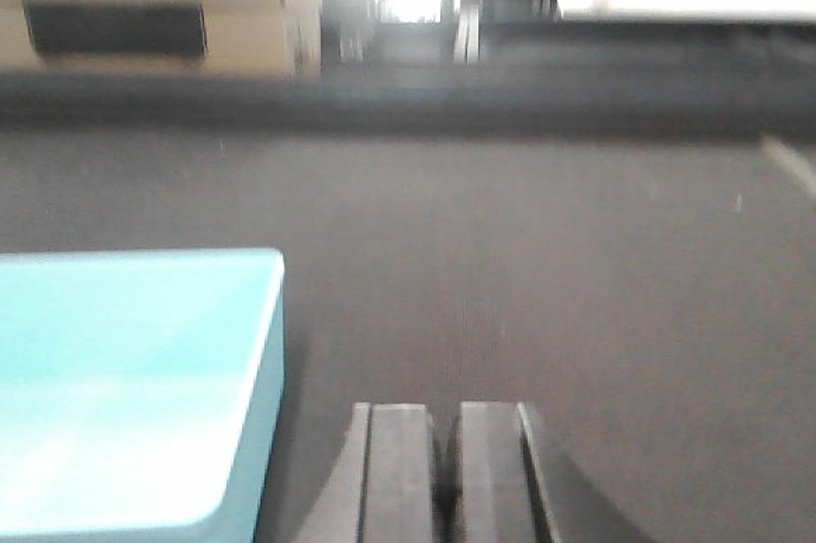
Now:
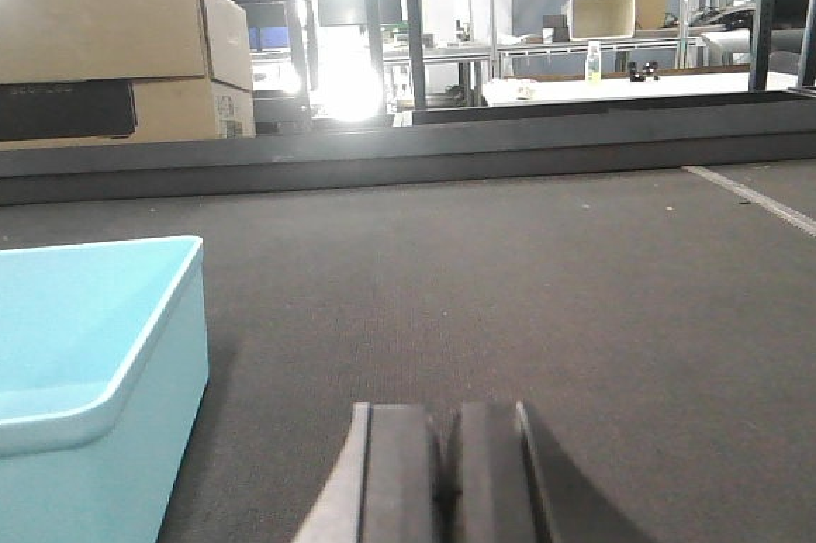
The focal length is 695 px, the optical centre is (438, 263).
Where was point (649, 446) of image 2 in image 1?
[686, 523]
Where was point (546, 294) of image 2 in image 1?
[603, 311]
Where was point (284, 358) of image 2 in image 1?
[351, 364]
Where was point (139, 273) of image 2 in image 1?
[224, 286]
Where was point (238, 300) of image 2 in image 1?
[307, 281]
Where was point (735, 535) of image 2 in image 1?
out of view
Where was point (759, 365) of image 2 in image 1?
[803, 433]
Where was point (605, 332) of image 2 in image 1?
[657, 371]
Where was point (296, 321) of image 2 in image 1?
[361, 317]
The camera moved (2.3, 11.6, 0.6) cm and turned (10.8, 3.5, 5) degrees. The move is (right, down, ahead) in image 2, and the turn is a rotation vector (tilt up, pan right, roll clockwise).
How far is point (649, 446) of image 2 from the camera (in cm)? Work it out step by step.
In image 1: (686, 523)
Lens distortion: small
Corrected for the turn = (686, 523) rotated by (-10.8, -3.5, -5) degrees = (688, 654)
Parallax in y = 654 - 446 = 208 px
Pixels from centre = 654 - 263 = 391 px
Depth = (focal length · move down - pixels from centre · move ahead) / parallax = (695 · 11.6 - 391 · 0.6) / 208 = (8062 - 234.6) / 208 = 7827.4 / 208 = 37.6 cm
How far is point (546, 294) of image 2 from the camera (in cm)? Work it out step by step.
In image 1: (603, 311)
Lens distortion: small
Corrected for the turn = (603, 311) rotated by (-10.8, -3.5, -5) degrees = (572, 431)
Parallax in y = 431 - 294 = 137 px
Pixels from centre = 431 - 263 = 168 px
Depth = (focal length · move down - pixels from centre · move ahead) / parallax = (695 · 11.6 - 168 · 0.6) / 137 = (8062 - 100.8) / 137 = 7961.2 / 137 = 58.1 cm
